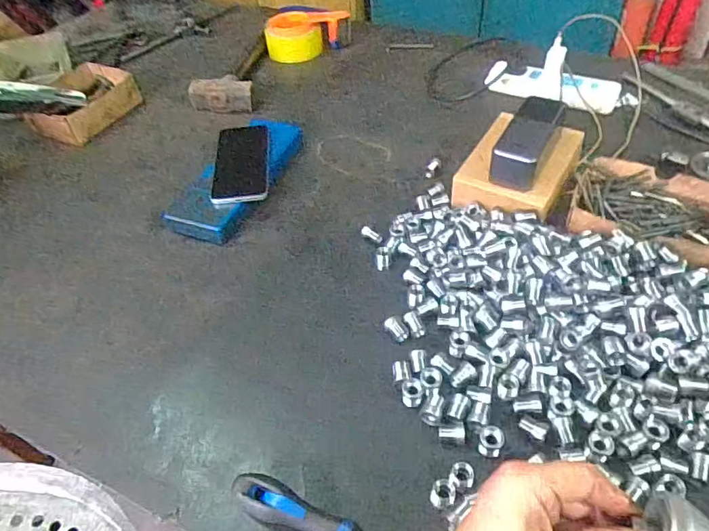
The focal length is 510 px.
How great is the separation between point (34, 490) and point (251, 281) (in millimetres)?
303

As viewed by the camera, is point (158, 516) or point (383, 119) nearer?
point (158, 516)

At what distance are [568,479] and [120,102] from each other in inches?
36.79

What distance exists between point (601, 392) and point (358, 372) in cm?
23.2

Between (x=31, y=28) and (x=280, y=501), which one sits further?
(x=31, y=28)

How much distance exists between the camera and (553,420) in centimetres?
46.4

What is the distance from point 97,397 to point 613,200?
0.634 m

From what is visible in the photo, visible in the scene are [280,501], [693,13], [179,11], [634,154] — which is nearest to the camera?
[280,501]

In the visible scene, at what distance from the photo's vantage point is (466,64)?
0.925m

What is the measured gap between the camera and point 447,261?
59.6 centimetres

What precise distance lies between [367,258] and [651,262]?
312 millimetres

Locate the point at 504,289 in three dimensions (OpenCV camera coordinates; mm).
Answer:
(160, 26, 545)

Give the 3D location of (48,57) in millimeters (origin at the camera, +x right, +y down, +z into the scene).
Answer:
(-598, -408, 1002)

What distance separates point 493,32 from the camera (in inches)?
80.47

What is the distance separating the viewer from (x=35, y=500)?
502mm

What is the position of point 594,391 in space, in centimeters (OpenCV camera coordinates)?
(22.4, 11.8, 47.8)

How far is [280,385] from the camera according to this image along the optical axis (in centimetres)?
53.3

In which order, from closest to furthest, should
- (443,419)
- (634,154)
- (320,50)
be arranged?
(443,419) < (634,154) < (320,50)

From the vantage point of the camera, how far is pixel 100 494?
0.493 metres

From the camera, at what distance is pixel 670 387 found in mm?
461

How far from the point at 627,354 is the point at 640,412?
52mm

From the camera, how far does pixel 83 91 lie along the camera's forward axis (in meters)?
0.870

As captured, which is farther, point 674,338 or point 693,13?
point 693,13
